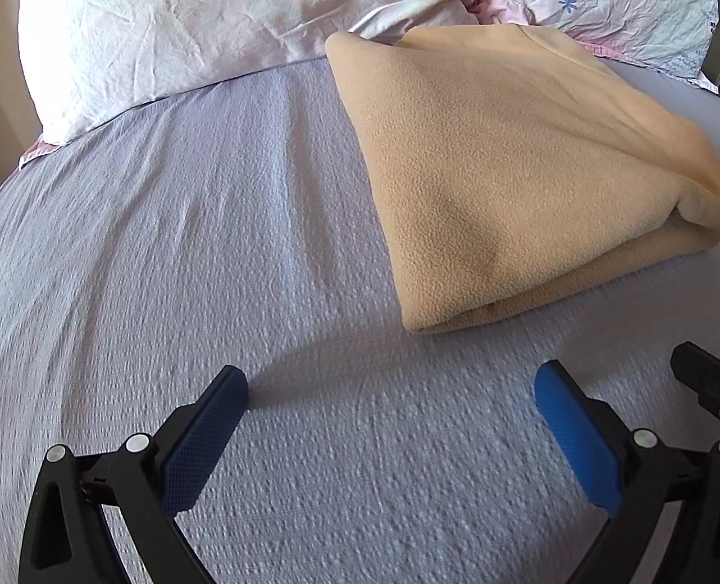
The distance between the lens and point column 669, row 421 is 9.0 cm.
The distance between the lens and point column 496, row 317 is 12.2 cm.
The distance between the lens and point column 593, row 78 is 14.9 cm.
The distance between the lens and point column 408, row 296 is 11.3 cm.
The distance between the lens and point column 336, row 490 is 9.5 cm.
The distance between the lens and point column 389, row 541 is 8.5 cm.
